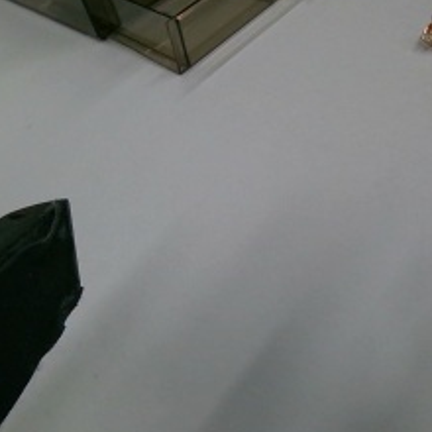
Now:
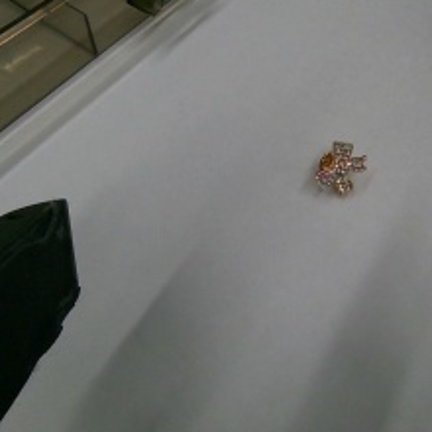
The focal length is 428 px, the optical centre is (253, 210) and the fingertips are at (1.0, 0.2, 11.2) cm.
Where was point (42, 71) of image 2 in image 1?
[239, 14]
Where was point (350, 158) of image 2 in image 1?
out of view
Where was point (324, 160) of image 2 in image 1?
[427, 28]
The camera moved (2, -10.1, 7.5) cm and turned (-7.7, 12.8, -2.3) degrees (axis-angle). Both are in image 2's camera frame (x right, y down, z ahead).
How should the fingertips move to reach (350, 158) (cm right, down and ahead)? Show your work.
Match in image 1: out of view, so can't triangulate
Estimated depth: about 13.8 cm
Right of the camera = (x - centre x) * depth / focal length = (350 - 253) * 13.8 / 428 = 3.1 cm
Down from the camera = (y - centre y) * depth / focal length = (158 - 210) * 13.8 / 428 = -1.7 cm
Offset = (right, down, depth) - fingertips = (3.1, -1.7, 13.8) - (1.0, 0.2, 11.2) = (2.1, -1.9, 2.6) cm
If I closed now, would that point be between the fingertips? no
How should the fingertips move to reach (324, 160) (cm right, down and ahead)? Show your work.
Match in image 1: (427, 28)
Lens distortion: small
With the camera's turn undone = (427, 28) rotated by (7.7, -12.8, 2.3) degrees = (339, -24)
Disparity in y = -24 - 160 = -184 px
Pixels from centre = -24 - 210 = -234 px
Depth = (focal length * move down - pixels from centre * move ahead) / disparity = (428 * (-10.1) - (-234) * 7.5) / (-184) = (-4322.8 - (-1755)) / (-184) = -2567.8 / (-184) = 14.0 cm
Right of the camera = (x - centre x) * depth / focal length = (324 - 253) * 14.0 / 428 = 2.3 cm
Down from the camera = (y - centre y) * depth / focal length = (160 - 210) * 14.0 / 428 = -1.6 cm
Offset = (right, down, depth) - fingertips = (2.3, -1.6, 14.0) - (1.0, 0.2, 11.2) = (1.3, -1.8, 2.8) cm
If I closed now, would that point be between the fingertips? no
